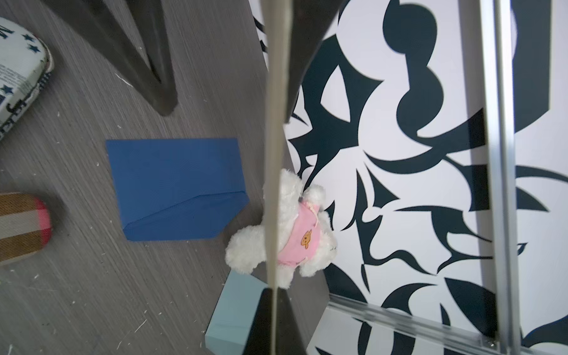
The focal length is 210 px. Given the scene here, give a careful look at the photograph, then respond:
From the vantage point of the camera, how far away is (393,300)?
61.4 centimetres

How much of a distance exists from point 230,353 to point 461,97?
58.9 cm

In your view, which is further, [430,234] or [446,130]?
[430,234]

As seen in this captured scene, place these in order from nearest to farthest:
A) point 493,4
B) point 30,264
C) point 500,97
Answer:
point 30,264 → point 493,4 → point 500,97

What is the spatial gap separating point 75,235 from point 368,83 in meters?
0.529

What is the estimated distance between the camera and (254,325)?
0.070m

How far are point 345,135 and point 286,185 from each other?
244mm

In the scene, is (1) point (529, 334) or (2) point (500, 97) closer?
(2) point (500, 97)

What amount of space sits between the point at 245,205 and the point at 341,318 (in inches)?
20.62

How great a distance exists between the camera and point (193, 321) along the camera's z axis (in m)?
0.332

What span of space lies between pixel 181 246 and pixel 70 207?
142mm

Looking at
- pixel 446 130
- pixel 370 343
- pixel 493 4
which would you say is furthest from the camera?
pixel 370 343

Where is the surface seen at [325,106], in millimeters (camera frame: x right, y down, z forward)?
(100, -160, 513)

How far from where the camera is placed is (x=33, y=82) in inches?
7.97

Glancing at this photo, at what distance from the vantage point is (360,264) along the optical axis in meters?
0.633

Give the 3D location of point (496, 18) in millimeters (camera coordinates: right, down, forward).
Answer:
(301, -211, 308)

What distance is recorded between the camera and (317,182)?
0.606 metres

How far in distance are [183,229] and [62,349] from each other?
0.165m

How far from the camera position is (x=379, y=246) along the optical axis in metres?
0.578

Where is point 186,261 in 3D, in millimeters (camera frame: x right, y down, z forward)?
(-156, 125, 331)

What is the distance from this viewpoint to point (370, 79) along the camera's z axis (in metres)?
0.444

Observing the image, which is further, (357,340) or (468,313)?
(357,340)

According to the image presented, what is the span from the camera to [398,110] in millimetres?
437
